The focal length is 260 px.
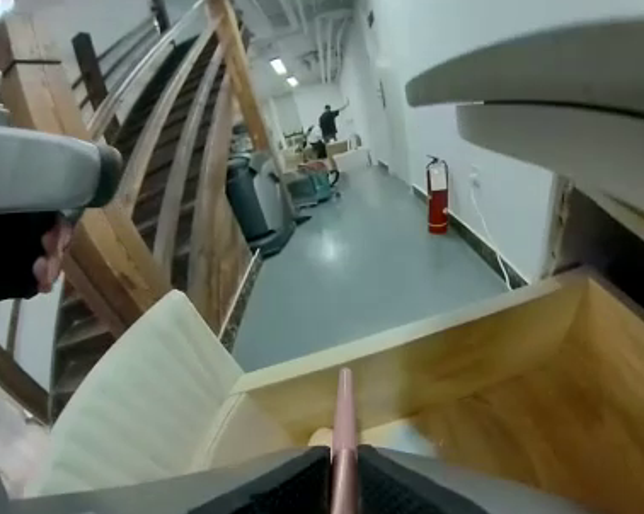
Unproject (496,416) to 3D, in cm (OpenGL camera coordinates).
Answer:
(15.0, -13.0, -16.3)

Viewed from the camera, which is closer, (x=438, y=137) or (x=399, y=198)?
(x=438, y=137)

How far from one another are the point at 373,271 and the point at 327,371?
1372mm

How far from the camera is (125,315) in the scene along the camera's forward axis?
58.0 centimetres

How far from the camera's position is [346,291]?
1.389m

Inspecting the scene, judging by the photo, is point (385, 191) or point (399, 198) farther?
point (385, 191)

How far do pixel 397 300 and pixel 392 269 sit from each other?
286 millimetres

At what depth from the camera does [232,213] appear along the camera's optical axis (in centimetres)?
166.5

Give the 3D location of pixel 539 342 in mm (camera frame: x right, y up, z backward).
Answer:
(183, -63, -166)

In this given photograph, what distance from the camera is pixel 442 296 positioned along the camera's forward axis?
113.1 cm

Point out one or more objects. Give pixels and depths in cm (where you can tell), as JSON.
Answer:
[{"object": "thin pink pen", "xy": [341, 434]}, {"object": "drawer", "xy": [610, 394]}, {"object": "cream chair", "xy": [142, 383], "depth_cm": 10.5}]

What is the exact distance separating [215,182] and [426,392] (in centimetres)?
161.1

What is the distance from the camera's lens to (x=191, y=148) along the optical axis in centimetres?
112.8

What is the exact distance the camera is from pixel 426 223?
1.864 metres

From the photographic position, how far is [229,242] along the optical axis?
152.4cm

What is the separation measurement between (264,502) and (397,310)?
1.171 m

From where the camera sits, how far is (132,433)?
0.090m

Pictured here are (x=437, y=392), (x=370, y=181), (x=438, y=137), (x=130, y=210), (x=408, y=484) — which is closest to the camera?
(x=408, y=484)
